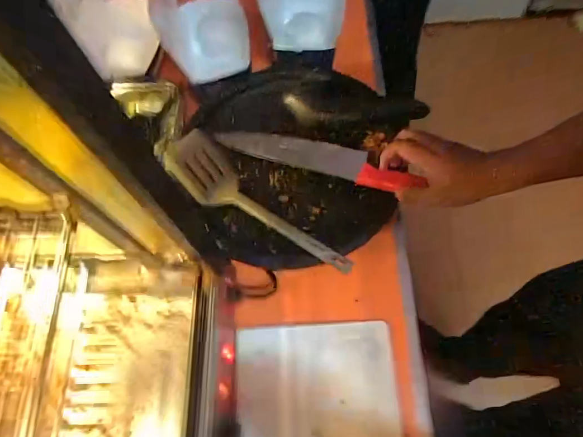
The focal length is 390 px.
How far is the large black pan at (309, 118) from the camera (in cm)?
59.4
